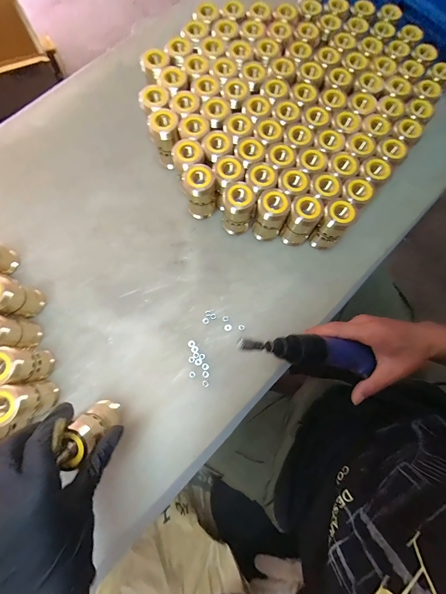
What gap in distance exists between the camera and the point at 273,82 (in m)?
0.38

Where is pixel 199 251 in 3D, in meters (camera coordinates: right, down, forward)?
(-0.036, -0.069, 0.387)

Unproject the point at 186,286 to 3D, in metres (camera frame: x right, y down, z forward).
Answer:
(-0.052, -0.015, 0.373)

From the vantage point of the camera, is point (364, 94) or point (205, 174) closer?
point (205, 174)

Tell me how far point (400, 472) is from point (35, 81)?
5.301 ft

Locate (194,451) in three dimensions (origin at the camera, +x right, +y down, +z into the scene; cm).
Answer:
(-3.5, 18.9, 31.8)

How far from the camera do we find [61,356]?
35.8 centimetres

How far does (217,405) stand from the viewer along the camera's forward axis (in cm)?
33.2

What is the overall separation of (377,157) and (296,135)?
0.372ft

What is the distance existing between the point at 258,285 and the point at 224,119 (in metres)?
0.24

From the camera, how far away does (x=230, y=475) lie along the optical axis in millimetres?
458

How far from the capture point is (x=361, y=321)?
314 millimetres

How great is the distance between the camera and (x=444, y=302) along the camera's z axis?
140.2cm

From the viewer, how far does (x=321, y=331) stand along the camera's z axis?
30.9cm

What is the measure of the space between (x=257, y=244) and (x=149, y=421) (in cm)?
28.6

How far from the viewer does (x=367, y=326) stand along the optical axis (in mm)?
308

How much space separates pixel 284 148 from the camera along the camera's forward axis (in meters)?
0.35

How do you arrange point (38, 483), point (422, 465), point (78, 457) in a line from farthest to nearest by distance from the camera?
point (422, 465) > point (78, 457) > point (38, 483)

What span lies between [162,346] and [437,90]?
57.0cm

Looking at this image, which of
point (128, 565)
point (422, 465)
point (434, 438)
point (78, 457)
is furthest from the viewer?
point (128, 565)

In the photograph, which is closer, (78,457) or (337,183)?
(78,457)

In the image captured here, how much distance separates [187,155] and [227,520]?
711 millimetres

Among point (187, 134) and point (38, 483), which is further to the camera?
point (187, 134)
